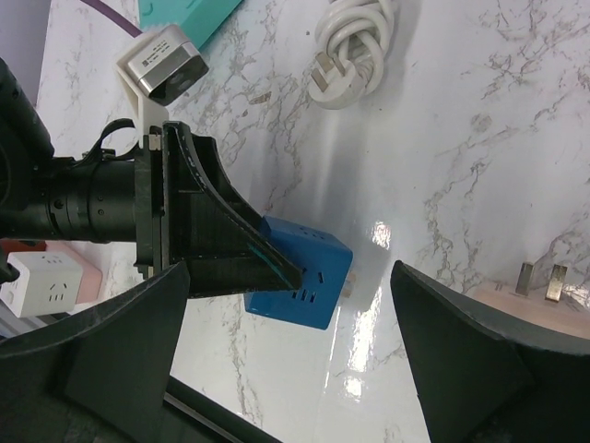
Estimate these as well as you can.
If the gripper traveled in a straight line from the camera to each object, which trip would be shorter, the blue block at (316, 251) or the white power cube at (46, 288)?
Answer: the blue block
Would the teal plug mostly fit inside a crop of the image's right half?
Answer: no
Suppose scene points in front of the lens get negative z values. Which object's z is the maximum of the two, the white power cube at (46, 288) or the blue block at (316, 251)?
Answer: the blue block
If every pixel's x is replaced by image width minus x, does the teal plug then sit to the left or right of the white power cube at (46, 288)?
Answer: left
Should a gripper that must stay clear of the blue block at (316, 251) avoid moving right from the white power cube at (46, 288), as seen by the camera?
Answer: yes
